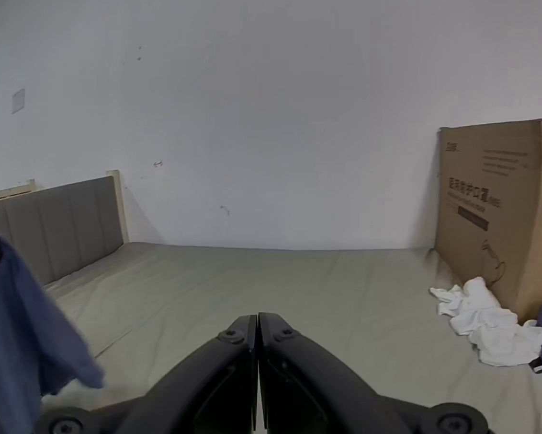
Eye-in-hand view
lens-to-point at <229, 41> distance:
99.7 cm
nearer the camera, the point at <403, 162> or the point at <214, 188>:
the point at <403, 162>
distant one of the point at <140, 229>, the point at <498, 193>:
the point at <140, 229>
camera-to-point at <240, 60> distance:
101.1 cm
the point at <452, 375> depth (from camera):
40.0 cm
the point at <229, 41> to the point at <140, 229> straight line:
101.2 cm
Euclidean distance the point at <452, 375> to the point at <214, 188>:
107.8 cm
